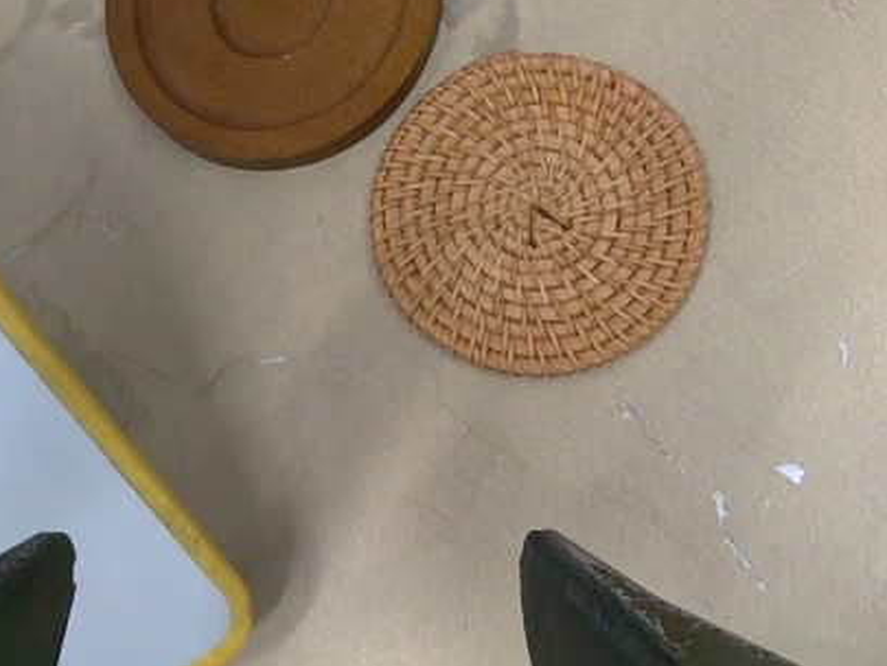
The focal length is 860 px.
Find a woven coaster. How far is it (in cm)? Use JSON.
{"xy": [542, 200], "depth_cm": 25.4}
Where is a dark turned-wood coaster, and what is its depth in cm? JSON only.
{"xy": [274, 3], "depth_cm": 27.3}
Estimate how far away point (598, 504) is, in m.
0.251
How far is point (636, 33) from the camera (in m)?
0.256
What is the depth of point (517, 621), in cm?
25.4
